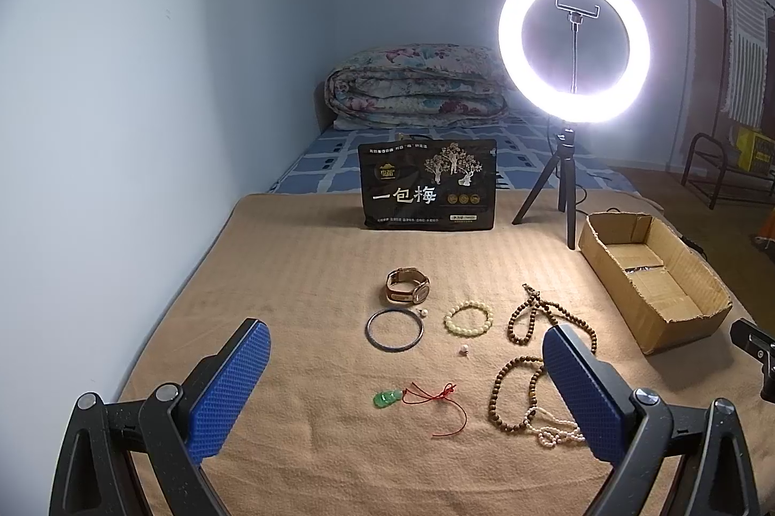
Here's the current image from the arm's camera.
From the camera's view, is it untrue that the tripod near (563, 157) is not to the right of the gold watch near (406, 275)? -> Yes
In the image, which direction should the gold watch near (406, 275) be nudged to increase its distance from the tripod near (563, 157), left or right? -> Left
